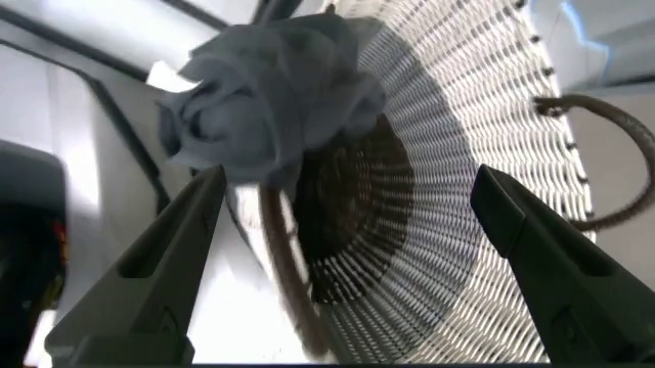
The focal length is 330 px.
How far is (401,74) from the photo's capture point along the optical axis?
0.457m

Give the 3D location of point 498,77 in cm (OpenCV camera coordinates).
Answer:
(19.2, -11.6, 36.4)

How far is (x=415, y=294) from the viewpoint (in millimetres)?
534

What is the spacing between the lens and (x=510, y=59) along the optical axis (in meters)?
0.342

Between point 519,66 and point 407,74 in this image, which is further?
point 407,74

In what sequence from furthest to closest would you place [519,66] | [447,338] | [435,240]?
[435,240] → [447,338] → [519,66]

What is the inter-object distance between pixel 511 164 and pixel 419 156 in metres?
0.164

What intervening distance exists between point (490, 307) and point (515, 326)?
1.57 inches

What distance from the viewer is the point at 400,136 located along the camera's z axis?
56.2 cm

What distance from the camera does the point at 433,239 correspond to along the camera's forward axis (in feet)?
1.817

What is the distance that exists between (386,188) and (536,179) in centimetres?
30.5

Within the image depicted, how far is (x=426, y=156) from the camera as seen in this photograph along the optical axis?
539 millimetres

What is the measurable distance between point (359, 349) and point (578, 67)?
1086mm

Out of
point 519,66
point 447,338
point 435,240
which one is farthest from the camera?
point 435,240

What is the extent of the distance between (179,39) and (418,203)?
20.54 inches

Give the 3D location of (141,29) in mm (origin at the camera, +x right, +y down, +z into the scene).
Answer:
(-317, -267, 572)

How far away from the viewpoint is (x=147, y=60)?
0.580 m

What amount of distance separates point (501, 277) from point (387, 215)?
26.2cm

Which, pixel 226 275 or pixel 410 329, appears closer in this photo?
pixel 410 329

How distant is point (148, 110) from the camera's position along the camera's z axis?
578 millimetres

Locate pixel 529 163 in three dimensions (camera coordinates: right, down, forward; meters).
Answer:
(0.240, -0.023, 0.386)

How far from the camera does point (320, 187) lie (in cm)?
70.1

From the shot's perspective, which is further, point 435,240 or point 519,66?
point 435,240
